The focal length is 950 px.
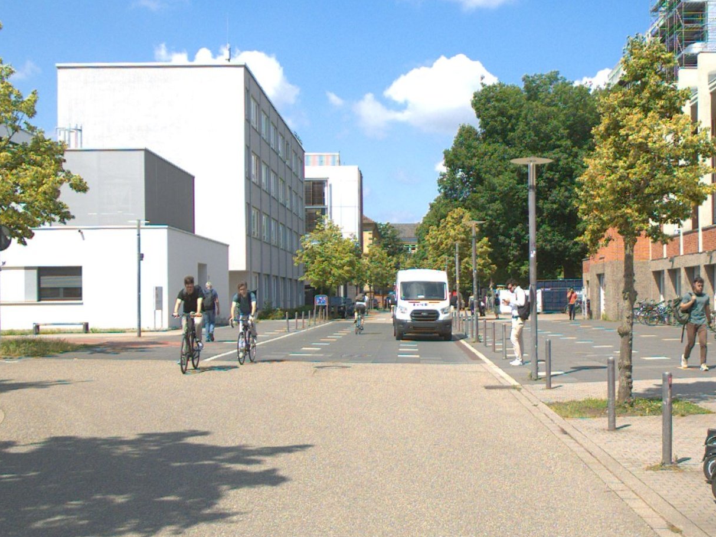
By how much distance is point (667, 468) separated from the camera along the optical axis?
805 cm

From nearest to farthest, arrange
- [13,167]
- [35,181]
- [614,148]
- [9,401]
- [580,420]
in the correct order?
[580,420] < [614,148] < [9,401] < [35,181] < [13,167]

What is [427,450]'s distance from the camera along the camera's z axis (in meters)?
9.17

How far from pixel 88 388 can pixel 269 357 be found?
25.1ft

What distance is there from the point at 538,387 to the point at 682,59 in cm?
552

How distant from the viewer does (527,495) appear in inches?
286

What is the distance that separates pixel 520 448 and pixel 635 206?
4392mm

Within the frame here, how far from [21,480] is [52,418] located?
381 centimetres

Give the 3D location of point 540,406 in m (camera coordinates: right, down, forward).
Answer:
(2.50, 1.80, 12.85)

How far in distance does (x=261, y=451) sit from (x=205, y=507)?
2269 millimetres

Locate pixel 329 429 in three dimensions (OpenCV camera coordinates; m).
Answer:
(-0.32, 1.72, 10.67)

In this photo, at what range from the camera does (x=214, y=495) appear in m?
7.19

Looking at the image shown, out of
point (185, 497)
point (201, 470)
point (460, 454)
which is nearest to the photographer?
point (185, 497)

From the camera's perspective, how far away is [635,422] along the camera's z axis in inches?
434

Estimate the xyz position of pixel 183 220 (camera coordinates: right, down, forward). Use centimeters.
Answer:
(-959, -252, 5318)

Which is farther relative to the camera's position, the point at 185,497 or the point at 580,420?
the point at 580,420

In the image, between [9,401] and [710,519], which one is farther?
[9,401]

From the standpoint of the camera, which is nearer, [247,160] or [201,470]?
[201,470]

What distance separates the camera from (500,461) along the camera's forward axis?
8629mm

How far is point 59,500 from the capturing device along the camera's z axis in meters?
7.02

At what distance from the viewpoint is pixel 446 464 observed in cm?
842

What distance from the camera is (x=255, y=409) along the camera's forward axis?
40.7 feet

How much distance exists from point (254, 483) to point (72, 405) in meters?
6.12
